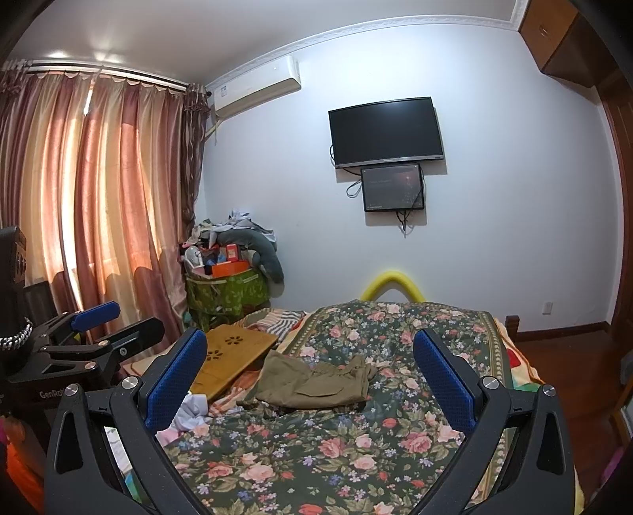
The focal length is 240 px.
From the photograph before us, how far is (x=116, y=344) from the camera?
0.105 meters

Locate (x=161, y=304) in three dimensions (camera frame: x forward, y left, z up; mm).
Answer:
(1603, 1127, -315)

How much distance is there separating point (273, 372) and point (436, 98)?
183.0 cm

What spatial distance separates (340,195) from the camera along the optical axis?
1684mm

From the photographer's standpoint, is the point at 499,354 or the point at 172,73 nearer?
the point at 499,354

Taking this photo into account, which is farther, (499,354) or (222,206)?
(222,206)

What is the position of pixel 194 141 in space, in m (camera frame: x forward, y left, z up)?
(1.954, 1.100, 1.162)

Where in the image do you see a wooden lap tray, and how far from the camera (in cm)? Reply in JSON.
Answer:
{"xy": [234, 357], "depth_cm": 86.1}

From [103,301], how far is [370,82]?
239.4 cm

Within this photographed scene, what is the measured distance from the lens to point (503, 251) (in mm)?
1266

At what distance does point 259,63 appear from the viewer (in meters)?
1.647

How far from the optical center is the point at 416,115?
126.6cm

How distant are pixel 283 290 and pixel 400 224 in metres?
1.083

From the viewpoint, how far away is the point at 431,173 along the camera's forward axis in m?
1.384

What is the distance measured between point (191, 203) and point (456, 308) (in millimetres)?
2209

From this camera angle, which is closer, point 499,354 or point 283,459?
point 283,459

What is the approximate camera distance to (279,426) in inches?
17.55

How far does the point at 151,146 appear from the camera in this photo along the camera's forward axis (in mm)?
1592
